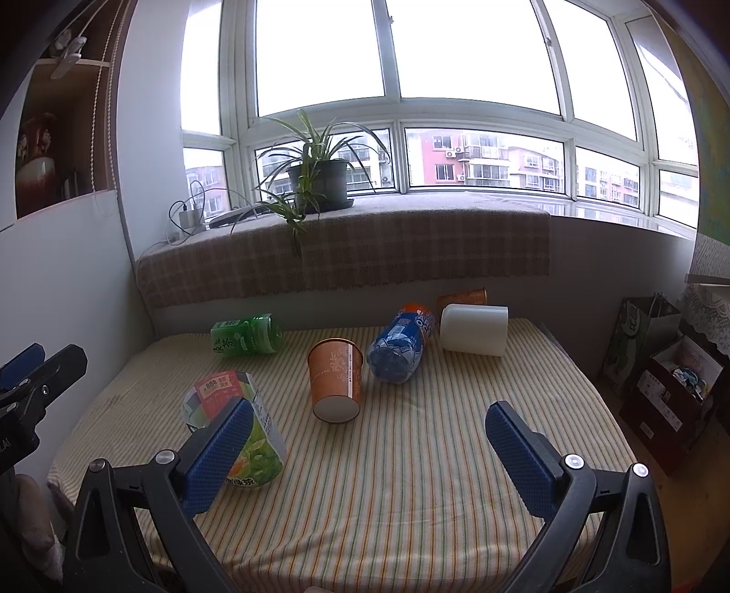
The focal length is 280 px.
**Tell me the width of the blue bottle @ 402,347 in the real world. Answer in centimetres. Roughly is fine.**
Around 6 cm, I'd say.

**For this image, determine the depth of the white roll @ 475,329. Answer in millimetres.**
About 370 mm from the camera.

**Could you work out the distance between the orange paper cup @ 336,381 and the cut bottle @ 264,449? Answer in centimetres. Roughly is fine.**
Roughly 11 cm in a straight line.

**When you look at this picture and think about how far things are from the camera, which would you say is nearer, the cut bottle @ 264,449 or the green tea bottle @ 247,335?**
The cut bottle is closer.

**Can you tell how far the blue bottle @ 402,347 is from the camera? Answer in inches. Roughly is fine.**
The depth is 13 in.

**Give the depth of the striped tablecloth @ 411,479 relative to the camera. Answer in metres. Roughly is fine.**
0.23 m, roughly.

